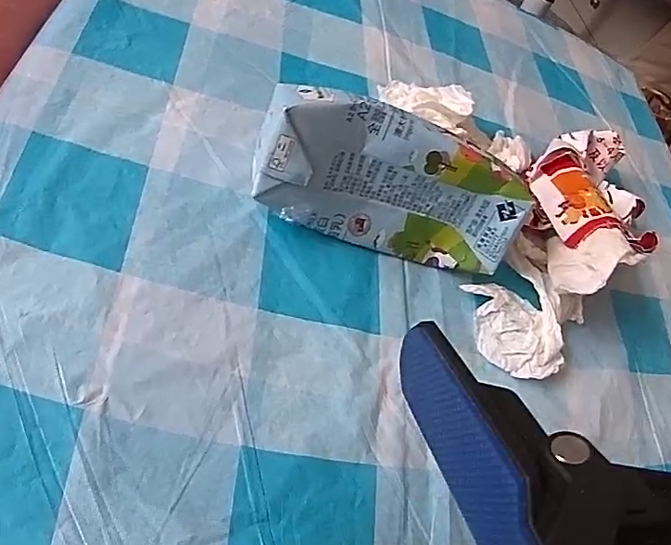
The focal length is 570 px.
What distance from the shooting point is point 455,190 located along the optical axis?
24.5 centimetres

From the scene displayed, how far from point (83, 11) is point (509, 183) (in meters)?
0.23

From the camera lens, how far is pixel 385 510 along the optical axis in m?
0.20

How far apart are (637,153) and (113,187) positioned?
1.337 ft

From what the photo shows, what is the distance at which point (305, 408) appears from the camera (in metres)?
0.21

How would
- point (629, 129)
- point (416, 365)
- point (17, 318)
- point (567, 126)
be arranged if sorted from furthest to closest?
1. point (629, 129)
2. point (567, 126)
3. point (17, 318)
4. point (416, 365)

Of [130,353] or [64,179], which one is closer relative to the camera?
[130,353]

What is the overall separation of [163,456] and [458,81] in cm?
29.9

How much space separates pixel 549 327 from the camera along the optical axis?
0.868 feet

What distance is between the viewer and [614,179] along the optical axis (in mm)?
388

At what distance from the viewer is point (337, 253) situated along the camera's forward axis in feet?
0.82

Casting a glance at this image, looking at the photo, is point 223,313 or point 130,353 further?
point 223,313

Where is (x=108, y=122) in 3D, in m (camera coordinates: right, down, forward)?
(-0.100, -0.066, 0.234)

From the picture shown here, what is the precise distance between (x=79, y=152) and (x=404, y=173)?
0.14 metres

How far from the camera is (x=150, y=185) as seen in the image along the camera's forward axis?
0.750 ft

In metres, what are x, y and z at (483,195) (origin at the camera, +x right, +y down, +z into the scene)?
(0.066, -0.032, 0.246)

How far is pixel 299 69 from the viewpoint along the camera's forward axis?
0.31 m

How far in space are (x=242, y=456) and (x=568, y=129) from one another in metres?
0.34

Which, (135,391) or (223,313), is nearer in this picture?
(135,391)

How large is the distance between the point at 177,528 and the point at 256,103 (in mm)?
203

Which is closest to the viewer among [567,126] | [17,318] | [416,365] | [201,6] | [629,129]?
[416,365]

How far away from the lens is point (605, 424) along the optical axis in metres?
0.27

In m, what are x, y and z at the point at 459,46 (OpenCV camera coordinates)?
(0.097, -0.158, 0.390)
